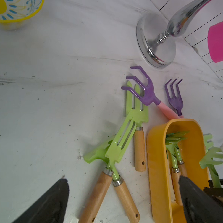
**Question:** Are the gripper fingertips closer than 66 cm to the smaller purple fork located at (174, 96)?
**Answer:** yes

